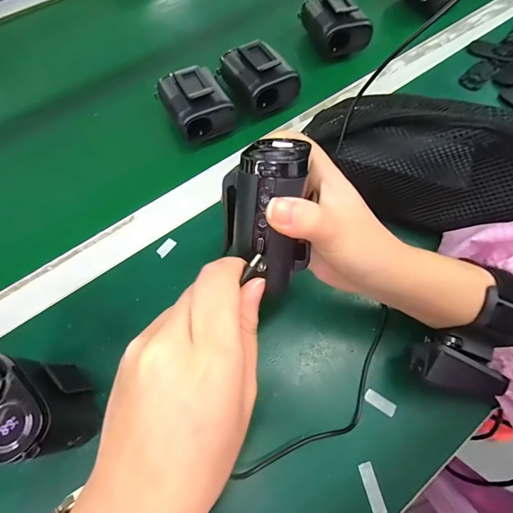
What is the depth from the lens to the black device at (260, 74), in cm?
39.3
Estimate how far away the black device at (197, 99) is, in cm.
37.3
